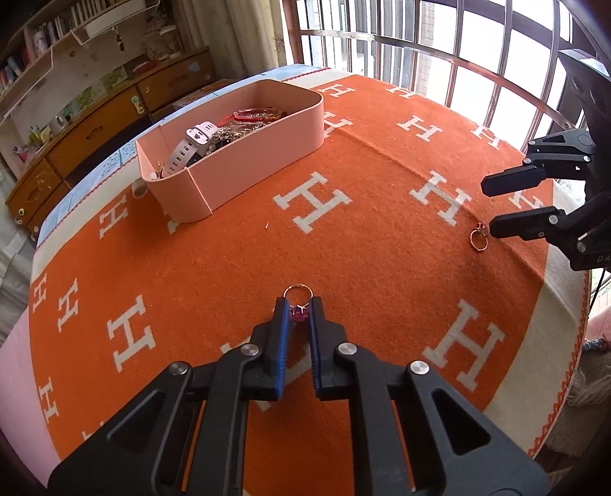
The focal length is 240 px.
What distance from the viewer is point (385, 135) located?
0.722 feet

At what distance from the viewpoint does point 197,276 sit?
0.492ft

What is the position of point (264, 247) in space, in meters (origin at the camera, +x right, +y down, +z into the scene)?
(-0.023, 0.005, 0.158)

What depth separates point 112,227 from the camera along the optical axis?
0.634ft

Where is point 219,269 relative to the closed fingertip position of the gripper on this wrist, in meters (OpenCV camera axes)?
(-0.054, -0.015, 0.021)

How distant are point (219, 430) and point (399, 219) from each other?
161 mm

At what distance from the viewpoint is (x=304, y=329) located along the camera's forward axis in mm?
124

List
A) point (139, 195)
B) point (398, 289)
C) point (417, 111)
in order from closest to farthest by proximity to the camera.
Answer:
1. point (398, 289)
2. point (139, 195)
3. point (417, 111)

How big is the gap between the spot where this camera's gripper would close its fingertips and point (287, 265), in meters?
0.026

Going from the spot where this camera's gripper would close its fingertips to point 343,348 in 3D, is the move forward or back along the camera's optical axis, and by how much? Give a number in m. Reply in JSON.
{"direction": "back", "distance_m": 0.053}

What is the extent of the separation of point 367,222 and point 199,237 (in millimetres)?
125

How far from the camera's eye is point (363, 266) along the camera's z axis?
0.141 meters

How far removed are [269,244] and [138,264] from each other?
0.115 m

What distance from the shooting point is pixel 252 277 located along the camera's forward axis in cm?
14.6

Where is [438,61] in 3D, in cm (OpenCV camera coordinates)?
(34.8, -44.6, 37.7)

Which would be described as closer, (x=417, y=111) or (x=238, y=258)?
(x=238, y=258)

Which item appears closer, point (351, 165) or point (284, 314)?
point (284, 314)

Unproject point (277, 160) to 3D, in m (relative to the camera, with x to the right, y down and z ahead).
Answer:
(-0.019, -0.068, 0.192)

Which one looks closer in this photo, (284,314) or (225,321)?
(284,314)

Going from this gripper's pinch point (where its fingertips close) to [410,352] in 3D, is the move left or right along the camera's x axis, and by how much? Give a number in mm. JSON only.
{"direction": "right", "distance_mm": 61}

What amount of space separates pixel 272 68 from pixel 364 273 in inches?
27.37

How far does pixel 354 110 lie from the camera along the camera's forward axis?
0.258 meters

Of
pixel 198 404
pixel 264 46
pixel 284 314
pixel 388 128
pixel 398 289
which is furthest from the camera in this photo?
pixel 264 46

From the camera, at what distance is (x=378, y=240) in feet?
0.494

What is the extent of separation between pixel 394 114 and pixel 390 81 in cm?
46.4

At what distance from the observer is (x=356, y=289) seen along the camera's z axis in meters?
0.133
